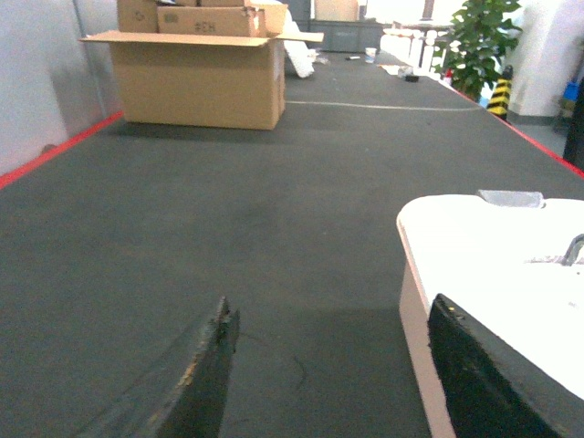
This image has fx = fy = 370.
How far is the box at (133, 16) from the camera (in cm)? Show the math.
Actual span ≈ 10.7 cm
Edge pixels: (118, 16), (157, 16)
Span in pixels = 157 - 118 = 39 px
Depth = focal length * actual span / span in pixels = 370 * 10.7 / 39 = 101.5 cm
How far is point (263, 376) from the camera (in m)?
0.388
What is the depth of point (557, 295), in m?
0.274
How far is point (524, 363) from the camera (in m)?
0.073
